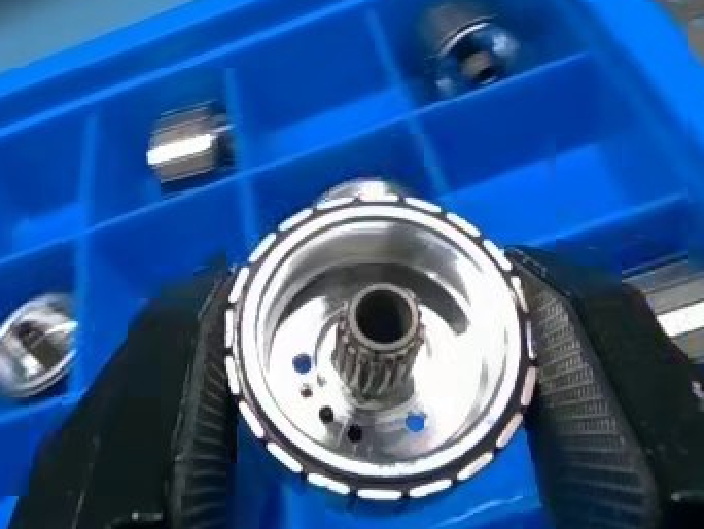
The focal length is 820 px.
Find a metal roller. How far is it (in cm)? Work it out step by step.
Pixel: (375, 338)
Edge pixels: (267, 236), (491, 460)
Apparent size = √((491 - 267)² + (460 - 236)²) = 317 px
Actual size ≈ 3.5 cm
Depth = focal length · actual size / apparent size = 820 · 3.5 / 317 = 9.1 cm
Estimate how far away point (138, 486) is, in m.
0.065
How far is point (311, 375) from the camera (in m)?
0.092
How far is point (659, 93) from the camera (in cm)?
17.9
